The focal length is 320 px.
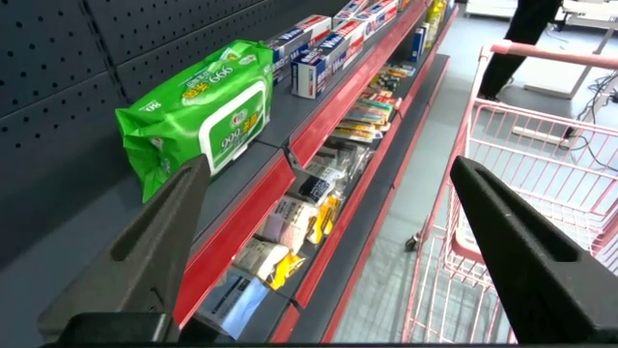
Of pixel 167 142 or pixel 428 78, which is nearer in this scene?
pixel 167 142

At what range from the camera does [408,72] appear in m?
1.450

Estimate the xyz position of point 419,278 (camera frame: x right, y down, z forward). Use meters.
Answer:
(0.438, 0.388, 1.265)

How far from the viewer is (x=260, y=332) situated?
0.656 m

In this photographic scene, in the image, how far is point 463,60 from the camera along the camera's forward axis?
102.65 inches

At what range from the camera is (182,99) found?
0.320 meters

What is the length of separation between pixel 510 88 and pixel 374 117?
66.56 inches

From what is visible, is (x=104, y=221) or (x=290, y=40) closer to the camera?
(x=104, y=221)

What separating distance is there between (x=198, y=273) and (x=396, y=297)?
3.525 ft

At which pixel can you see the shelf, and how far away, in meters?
(280, 184), 0.407 meters

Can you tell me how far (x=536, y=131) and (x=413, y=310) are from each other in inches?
56.18

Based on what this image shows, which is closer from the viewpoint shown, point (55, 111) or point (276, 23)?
point (55, 111)

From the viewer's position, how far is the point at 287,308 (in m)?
0.694

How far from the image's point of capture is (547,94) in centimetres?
226.2

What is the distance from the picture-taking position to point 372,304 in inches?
47.21

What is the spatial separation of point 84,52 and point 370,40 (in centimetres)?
53.7

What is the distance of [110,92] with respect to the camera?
53.4 centimetres

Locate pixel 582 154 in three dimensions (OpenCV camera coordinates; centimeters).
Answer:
(156.8, -15.0, 183.0)
